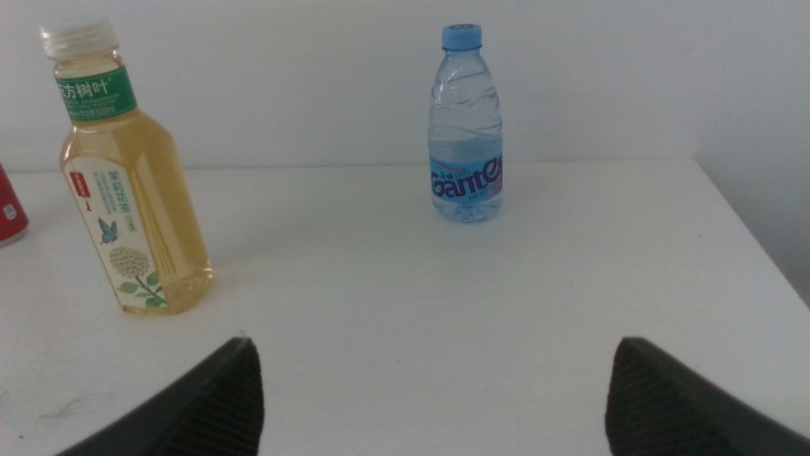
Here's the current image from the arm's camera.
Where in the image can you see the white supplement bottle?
not in the image
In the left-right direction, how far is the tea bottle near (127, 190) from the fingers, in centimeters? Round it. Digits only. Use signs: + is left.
19
